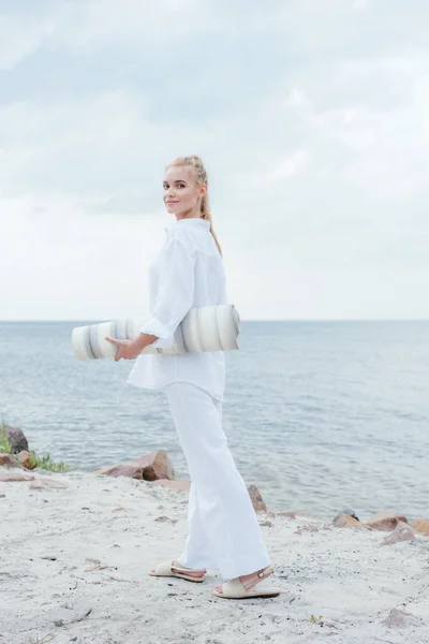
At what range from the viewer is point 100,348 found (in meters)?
3.67

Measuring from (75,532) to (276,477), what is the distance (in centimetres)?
723

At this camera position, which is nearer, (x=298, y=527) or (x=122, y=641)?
(x=122, y=641)

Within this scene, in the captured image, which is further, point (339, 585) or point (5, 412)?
point (5, 412)

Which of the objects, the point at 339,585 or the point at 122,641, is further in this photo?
the point at 339,585

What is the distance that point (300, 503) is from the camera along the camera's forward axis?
10055mm

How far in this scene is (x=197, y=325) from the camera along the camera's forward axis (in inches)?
138

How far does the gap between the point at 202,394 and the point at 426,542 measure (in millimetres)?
2496

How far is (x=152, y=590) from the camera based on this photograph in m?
3.77

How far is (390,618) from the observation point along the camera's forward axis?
344cm

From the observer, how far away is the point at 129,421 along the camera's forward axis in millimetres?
19469

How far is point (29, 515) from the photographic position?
217 inches

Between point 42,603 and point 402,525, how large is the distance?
12.9 ft

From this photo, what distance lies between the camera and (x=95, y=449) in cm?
1472

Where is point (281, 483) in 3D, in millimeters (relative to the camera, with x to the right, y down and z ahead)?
(1079, 2598, 11383)

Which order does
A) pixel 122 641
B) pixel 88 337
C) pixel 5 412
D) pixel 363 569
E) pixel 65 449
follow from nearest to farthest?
1. pixel 122 641
2. pixel 88 337
3. pixel 363 569
4. pixel 65 449
5. pixel 5 412

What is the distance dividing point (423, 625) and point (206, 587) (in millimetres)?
1146

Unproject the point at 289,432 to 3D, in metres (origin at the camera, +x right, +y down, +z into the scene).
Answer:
(1.87, 2.76, 17.78)

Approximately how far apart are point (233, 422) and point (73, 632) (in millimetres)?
16390

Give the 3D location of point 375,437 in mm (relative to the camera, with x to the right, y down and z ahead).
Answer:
(4012, 2866, 17578)

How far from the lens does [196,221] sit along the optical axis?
375 centimetres

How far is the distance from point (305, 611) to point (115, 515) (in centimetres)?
253

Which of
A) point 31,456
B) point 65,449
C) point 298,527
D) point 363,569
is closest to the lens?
point 363,569
